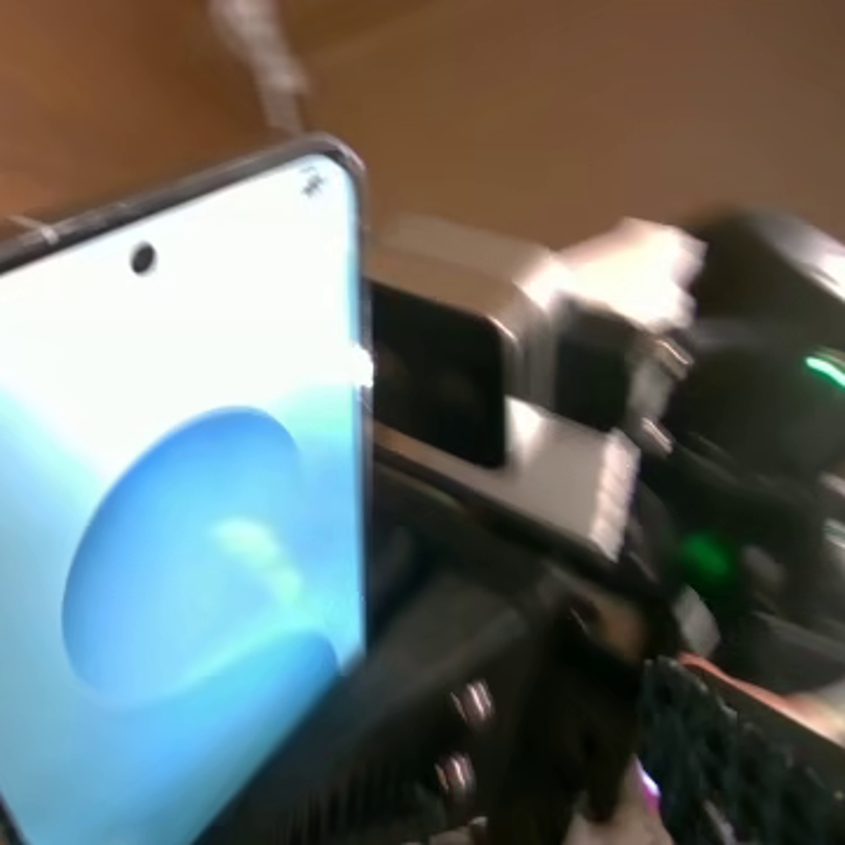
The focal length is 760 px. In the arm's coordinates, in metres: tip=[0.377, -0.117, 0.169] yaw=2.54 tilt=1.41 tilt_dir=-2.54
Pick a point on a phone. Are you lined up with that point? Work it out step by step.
Phone: at (66, 414)
Spot straight below the gripper: (169, 718)
Offset right in the image ≈ -0.044 m
Offset up in the image ≈ 0.013 m
Image right, in the arm's axes = (cos(yaw), sin(yaw)) = (cos(2.54), sin(2.54)) = (-0.824, 0.566)
Image up, in the arm's axes = (-sin(yaw), cos(yaw)) = (-0.566, -0.824)
Move = offset right × image right + offset up × image up = -0.044 × (-0.824, 0.566) + 0.013 × (-0.566, -0.824) = (0.029, -0.036) m
New position = tip + move = (0.377, -0.117) + (0.029, -0.036) = (0.406, -0.153) m
Length of the move = √(0.029² + (-0.036)²) = 0.046 m
Lined up (within 0.02 m)? 0.046 ≥ 0.02, so no
